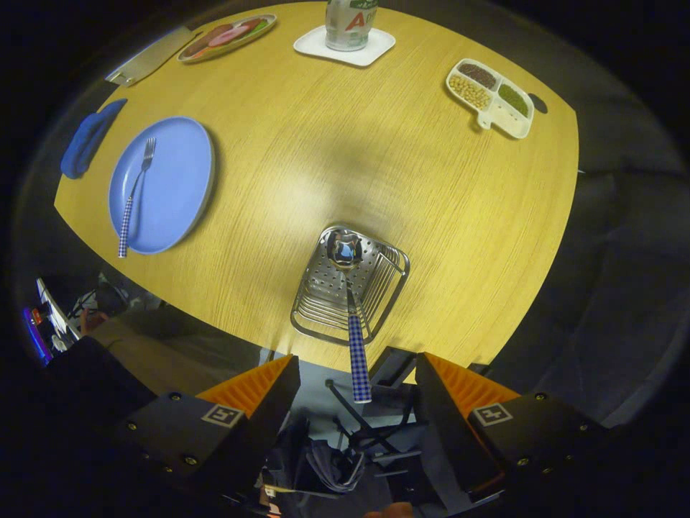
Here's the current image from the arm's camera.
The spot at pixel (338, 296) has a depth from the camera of 27.9 cm.
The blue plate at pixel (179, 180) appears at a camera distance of 24.0 cm.
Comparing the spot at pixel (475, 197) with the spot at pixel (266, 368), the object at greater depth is the spot at pixel (475, 197).
